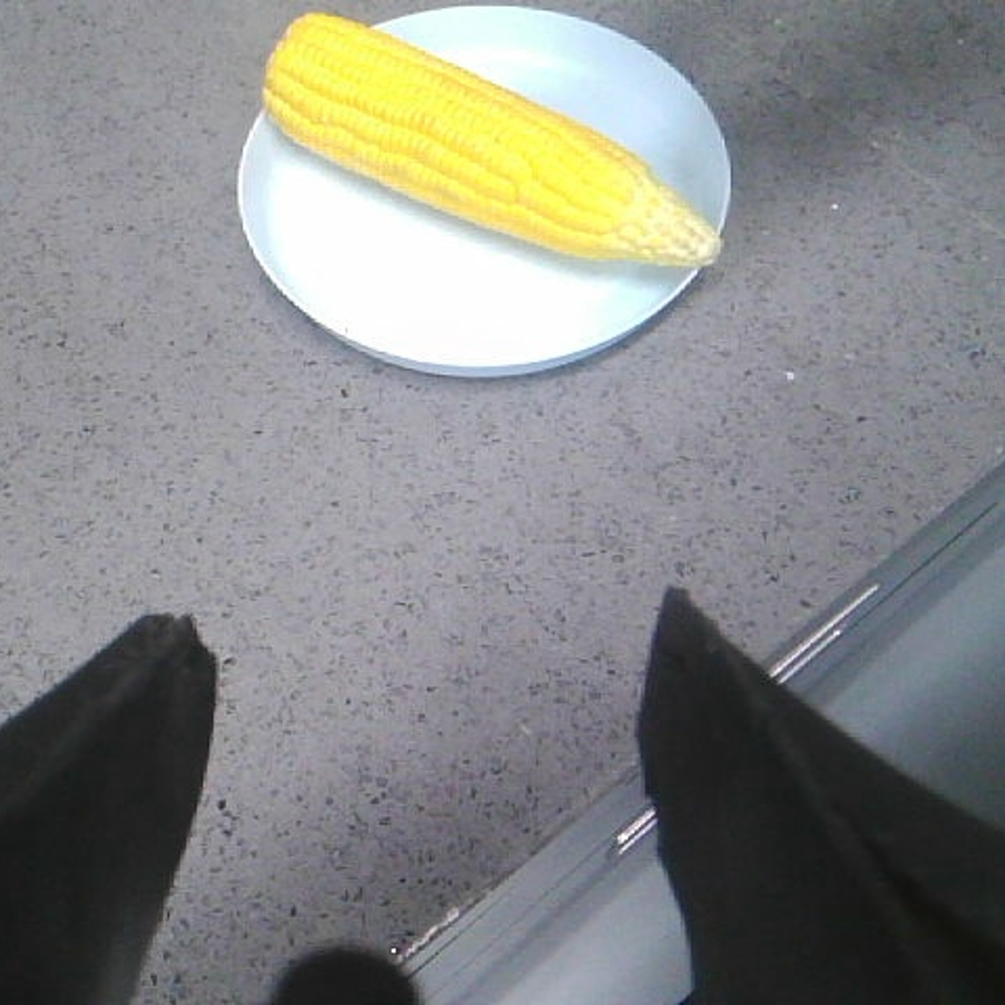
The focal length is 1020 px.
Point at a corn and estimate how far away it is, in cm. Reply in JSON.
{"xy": [478, 158], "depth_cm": 35.7}
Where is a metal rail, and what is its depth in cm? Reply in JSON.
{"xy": [886, 610], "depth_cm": 31.3}
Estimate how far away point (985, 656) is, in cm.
30.3
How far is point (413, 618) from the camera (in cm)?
31.8
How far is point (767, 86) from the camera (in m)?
0.430
